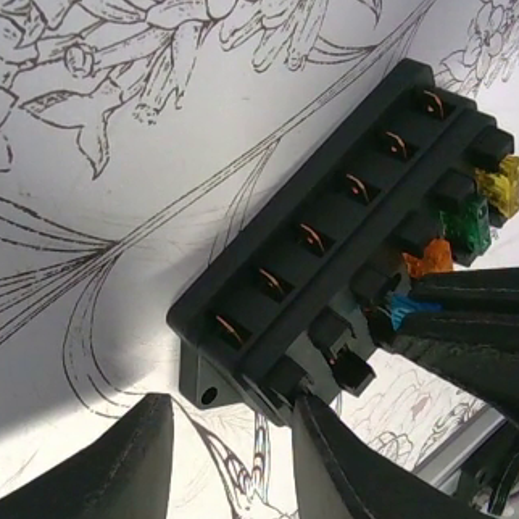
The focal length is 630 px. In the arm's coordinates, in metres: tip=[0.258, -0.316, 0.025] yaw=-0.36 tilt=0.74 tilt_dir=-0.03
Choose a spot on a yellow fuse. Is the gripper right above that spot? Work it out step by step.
Yellow fuse: pixel (503, 187)
Where the gripper would land: (172, 374)
Offset right in the image: about 0.083 m
Offset up in the image: about 0.037 m
Image right, in the arm's axes = (cos(yaw), sin(yaw)) = (cos(-0.36), sin(-0.36)) = (0.936, -0.352)
Image up, in the arm's axes = (-sin(yaw), cos(yaw)) = (0.352, 0.936)
Move = offset right * image right + offset up * image up = 0.083 * (0.936, -0.352) + 0.037 * (0.352, 0.936) = (0.091, 0.005) m
New position = tip + move = (0.258, -0.316) + (0.091, 0.005) = (0.349, -0.311) m
Distance to move = sqrt(0.091^2 + 0.005^2) = 0.091 m
Lined up (within 0.02 m)? 0.091 >= 0.02, so no
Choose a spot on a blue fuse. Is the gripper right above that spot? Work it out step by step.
Blue fuse: pixel (400, 305)
Where the gripper would land: (172, 374)
Offset right in the image: about 0.043 m
Offset up in the image: about 0.020 m
Image right, in the arm's axes = (cos(yaw), sin(yaw)) = (cos(-0.36), sin(-0.36)) = (0.936, -0.352)
Image up, in the arm's axes = (-sin(yaw), cos(yaw)) = (0.352, 0.936)
Move = offset right * image right + offset up * image up = 0.043 * (0.936, -0.352) + 0.020 * (0.352, 0.936) = (0.047, 0.004) m
New position = tip + move = (0.258, -0.316) + (0.047, 0.004) = (0.305, -0.312) m
Distance to move = sqrt(0.047^2 + 0.004^2) = 0.047 m
Lined up (within 0.02 m)? 0.047 >= 0.02, so no
